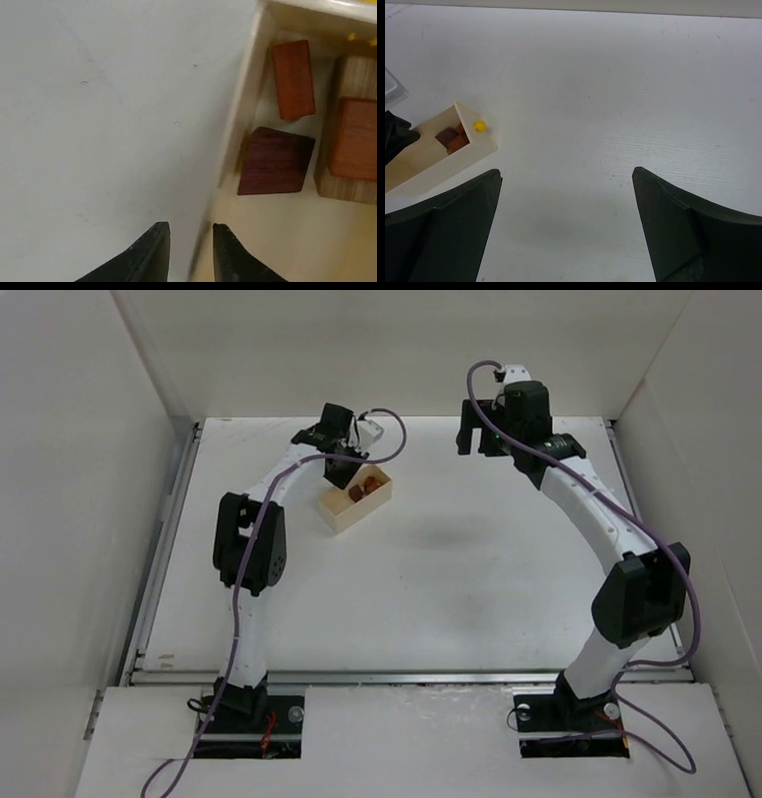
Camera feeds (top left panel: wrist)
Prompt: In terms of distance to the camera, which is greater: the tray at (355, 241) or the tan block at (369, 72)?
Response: The tray sits farther back.

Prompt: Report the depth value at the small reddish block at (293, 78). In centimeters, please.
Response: Looks like 14.3 cm.

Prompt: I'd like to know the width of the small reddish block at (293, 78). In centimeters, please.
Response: 1.5 cm

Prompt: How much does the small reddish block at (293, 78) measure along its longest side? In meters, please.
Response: around 0.030 m

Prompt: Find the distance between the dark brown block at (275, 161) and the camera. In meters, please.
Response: About 0.161 m from the camera.

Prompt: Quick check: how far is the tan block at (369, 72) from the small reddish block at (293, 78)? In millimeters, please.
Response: Around 28 mm.

